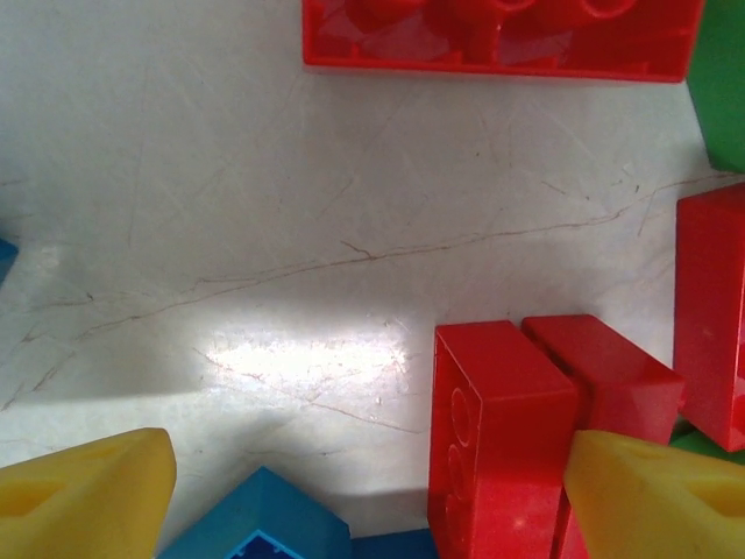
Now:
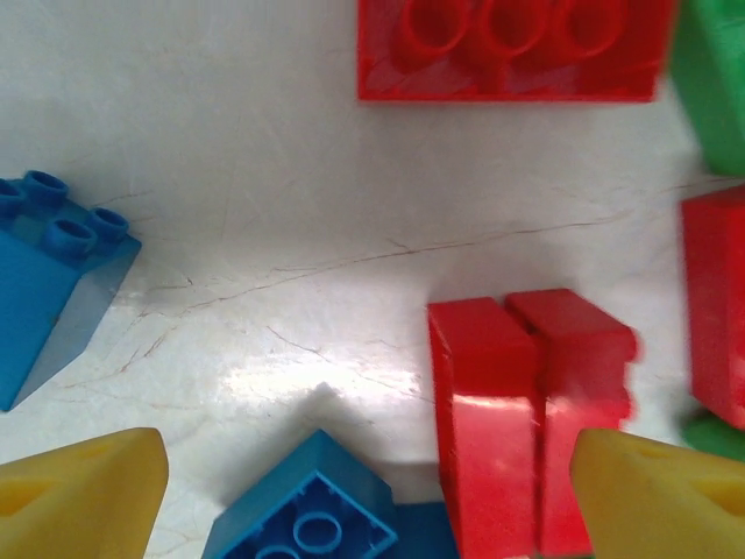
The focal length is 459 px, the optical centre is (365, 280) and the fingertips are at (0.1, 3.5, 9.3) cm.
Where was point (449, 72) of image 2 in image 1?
[423, 32]
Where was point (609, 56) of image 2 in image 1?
[626, 19]
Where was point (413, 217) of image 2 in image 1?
[375, 215]
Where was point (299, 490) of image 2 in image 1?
[237, 552]
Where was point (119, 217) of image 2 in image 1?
out of view
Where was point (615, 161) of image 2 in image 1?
[613, 151]
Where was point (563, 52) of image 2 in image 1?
[571, 13]
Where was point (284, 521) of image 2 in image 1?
out of view
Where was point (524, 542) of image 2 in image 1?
out of view
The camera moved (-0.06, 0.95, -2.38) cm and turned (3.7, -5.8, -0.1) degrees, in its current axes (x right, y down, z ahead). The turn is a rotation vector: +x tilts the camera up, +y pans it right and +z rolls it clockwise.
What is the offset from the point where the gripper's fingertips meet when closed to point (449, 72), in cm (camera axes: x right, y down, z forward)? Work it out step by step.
In image 1: (423, 32)
Lens distortion: small
With the camera's turn undone = (423, 32) rotated by (-3.7, 5.8, 0.1) degrees = (469, 65)
Disparity in x = 469 - 449 = 20 px
Pixels from centre = 469 - 365 = 104 px
Depth = (focal length * move right - pixels from centre * move ahead) / disparity = (459 * (-0.06) - 104 * (-2.38)) / 20 = (-27.54 - (-247.52)) / 20 = 219.98 / 20 = 11.0 cm
Right of the camera = (x - centre x) * depth / focal length = (449 - 365) * 11.0 / 459 = 2.0 cm
Down from the camera = (y - centre y) * depth / focal length = (72 - 280) * 11.0 / 459 = -5.0 cm
Offset = (right, down, depth) - fingertips = (2.0, -5.0, 11.0) - (0.1, 3.5, 9.3) = (1.9, -8.5, 1.7) cm
If I closed now, would that point be between the fingertips? no
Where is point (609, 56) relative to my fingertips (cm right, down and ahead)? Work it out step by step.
In image 1: (626, 19)
Lens distortion: small
With the camera's turn undone = (626, 19) rotated by (-3.7, 5.8, 0.1) degrees = (681, 42)
Disparity in x = 681 - 609 = 72 px
Pixels from centre = 681 - 365 = 316 px
Depth = (focal length * move right - pixels from centre * move ahead) / disparity = (459 * (-0.06) - 316 * (-2.38)) / 72 = (-27.54 - (-752.08)) / 72 = 724.54 / 72 = 10.1 cm
Right of the camera = (x - centre x) * depth / focal length = (609 - 365) * 10.1 / 459 = 5.4 cm
Down from the camera = (y - centre y) * depth / focal length = (56 - 280) * 10.1 / 459 = -4.9 cm
Offset = (right, down, depth) - fingertips = (5.4, -4.9, 10.1) - (0.1, 3.5, 9.3) = (5.3, -8.4, 0.8) cm
If I closed now, would that point be between the fingertips? no
